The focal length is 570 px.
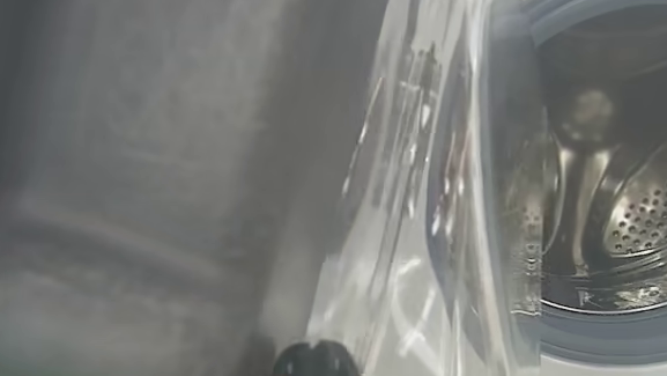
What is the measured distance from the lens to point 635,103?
465mm

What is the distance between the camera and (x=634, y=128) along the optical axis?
47.5cm

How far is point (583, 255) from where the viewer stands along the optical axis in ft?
1.73

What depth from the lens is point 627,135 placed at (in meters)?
0.48

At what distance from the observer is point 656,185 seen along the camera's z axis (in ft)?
1.60

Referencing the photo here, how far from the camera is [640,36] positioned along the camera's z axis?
42.9 cm

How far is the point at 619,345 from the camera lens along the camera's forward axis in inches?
19.71
